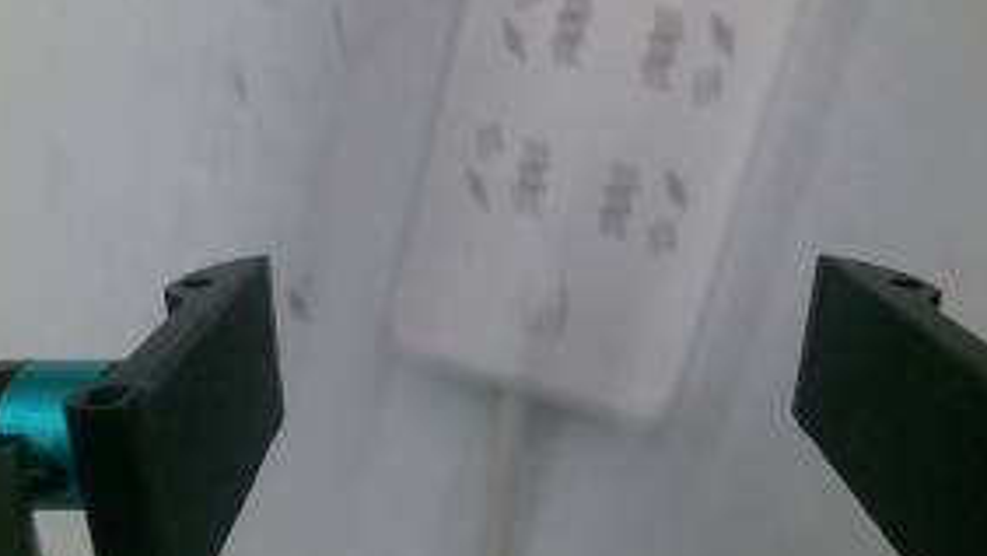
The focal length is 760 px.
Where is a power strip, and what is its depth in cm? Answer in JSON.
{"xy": [600, 141], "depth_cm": 21.1}
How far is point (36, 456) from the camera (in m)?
0.078
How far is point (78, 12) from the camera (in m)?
0.258
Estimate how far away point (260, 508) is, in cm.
27.5
